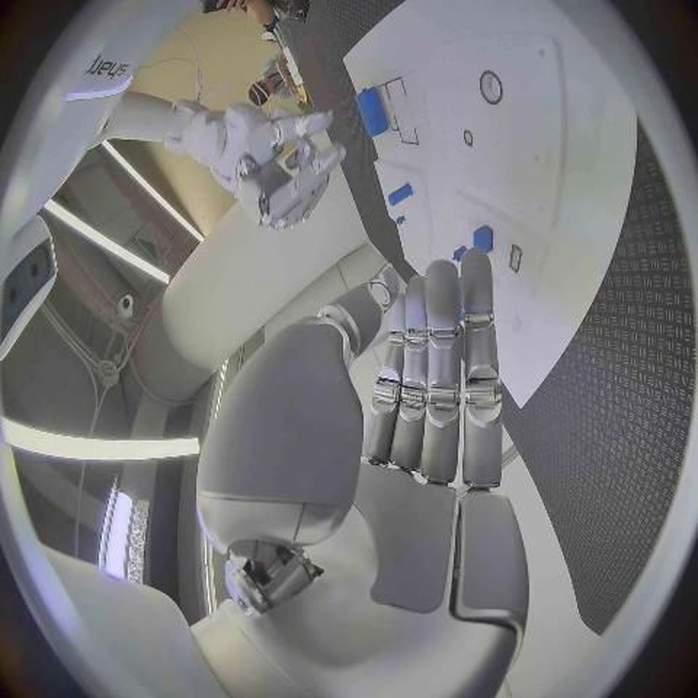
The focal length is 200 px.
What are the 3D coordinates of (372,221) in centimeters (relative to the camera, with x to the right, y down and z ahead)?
(6.7, -33.6, 58.0)

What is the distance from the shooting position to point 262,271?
1353 mm

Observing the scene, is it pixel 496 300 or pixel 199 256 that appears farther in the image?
pixel 199 256

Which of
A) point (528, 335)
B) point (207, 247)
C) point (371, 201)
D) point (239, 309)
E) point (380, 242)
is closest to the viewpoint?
point (528, 335)

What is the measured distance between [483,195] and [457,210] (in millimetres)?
53

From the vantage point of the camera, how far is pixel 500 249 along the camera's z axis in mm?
148

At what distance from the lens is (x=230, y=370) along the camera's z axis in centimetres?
201.6

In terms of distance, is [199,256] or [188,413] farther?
[188,413]

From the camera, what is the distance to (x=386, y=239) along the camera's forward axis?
55.5 centimetres

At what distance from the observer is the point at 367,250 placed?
5.476ft

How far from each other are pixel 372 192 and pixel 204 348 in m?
1.71

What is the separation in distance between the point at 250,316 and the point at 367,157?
1.46 m

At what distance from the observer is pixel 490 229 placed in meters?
0.15

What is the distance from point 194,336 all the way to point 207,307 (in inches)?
10.59

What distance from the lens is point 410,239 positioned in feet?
1.17

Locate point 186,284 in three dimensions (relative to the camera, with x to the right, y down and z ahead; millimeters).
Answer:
(-1227, -398, 1120)

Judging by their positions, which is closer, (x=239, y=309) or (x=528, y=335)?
(x=528, y=335)

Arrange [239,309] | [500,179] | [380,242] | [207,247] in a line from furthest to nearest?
[239,309] → [207,247] → [380,242] → [500,179]

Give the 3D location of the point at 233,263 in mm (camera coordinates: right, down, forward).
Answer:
(-863, -509, 1219)

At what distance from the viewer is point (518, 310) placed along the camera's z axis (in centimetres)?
16.4

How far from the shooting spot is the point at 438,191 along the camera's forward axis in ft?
0.67

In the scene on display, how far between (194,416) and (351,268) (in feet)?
6.41

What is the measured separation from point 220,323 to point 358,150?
1527mm
